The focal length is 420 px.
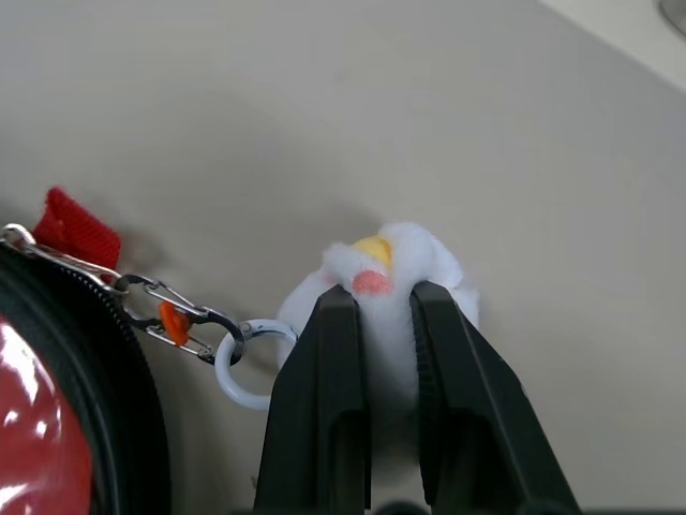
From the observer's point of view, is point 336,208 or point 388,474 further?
point 336,208

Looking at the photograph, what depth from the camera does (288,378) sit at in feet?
0.217

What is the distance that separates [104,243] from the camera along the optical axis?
10.9 cm

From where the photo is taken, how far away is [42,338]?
9.3 centimetres

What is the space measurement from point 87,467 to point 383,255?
8.0cm

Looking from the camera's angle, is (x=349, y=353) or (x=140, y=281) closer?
(x=349, y=353)

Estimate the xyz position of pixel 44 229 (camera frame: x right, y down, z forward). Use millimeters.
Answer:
(-74, -7, 106)

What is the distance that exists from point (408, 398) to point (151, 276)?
81mm

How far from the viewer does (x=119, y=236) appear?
0.401ft

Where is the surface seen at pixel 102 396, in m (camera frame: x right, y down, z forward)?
(-0.052, 0.032, 0.094)

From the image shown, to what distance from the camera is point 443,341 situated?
6.8 centimetres

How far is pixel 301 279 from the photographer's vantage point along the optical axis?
0.117 metres

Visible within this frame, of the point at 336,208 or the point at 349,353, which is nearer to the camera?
the point at 349,353

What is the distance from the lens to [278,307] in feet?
0.377

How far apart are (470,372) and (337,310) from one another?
24 millimetres

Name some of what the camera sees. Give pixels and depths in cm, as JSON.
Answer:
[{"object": "white fluffy charm", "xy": [391, 283], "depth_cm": 8.1}]

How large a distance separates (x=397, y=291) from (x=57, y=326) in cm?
7.6

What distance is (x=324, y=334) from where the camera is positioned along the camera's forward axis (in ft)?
0.229
